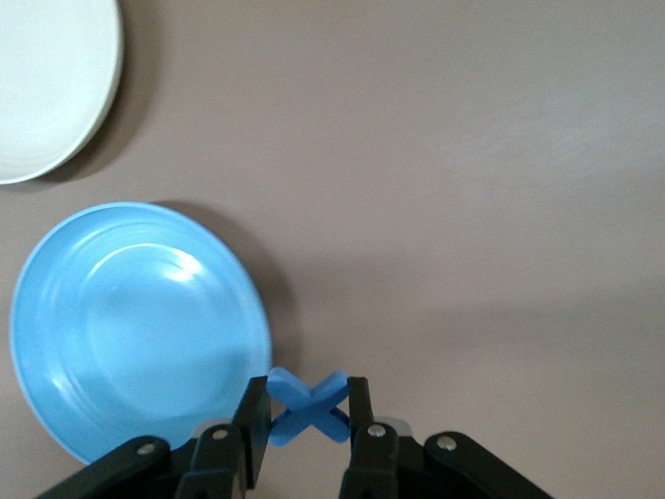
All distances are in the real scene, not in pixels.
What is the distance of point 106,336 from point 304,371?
0.158 metres

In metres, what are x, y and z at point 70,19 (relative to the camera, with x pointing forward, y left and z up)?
(0.290, 0.192, 0.169)

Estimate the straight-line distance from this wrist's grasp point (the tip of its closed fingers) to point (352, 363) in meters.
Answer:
0.116

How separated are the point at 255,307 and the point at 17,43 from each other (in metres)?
0.270

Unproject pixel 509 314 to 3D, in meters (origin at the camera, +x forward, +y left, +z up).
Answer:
(0.255, -0.111, -0.040)

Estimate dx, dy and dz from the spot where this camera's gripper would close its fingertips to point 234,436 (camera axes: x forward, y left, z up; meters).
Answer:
(-0.049, 0.018, 0.007)

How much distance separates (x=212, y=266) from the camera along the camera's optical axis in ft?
0.907

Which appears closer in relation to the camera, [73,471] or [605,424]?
[605,424]

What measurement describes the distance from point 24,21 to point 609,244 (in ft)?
1.422

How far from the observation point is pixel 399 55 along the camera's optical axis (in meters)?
0.253

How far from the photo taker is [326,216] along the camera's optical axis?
270 millimetres

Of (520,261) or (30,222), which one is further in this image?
(30,222)

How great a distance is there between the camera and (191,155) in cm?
28.4

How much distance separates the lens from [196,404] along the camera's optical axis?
0.958 ft

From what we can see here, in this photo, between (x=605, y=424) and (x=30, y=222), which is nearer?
(x=605, y=424)

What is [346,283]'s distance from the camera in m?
0.272

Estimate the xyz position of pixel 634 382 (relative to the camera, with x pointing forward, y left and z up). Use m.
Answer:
(0.245, -0.185, -0.081)

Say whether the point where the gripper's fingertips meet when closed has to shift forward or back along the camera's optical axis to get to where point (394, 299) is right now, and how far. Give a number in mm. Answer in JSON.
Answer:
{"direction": "forward", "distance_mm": 103}

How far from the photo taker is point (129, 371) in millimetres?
306

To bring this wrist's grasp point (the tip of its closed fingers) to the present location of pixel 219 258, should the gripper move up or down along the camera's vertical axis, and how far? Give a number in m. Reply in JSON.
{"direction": "up", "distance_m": 0.055}

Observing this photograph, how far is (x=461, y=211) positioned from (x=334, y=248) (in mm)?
86

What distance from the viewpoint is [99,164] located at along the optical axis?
0.298 m

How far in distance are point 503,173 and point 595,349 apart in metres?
0.124

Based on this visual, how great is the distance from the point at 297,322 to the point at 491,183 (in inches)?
6.19

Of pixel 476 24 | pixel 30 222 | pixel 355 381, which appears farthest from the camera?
pixel 30 222

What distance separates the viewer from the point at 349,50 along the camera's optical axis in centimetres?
25.8

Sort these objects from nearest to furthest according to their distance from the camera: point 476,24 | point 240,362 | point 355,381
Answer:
point 355,381 < point 476,24 < point 240,362
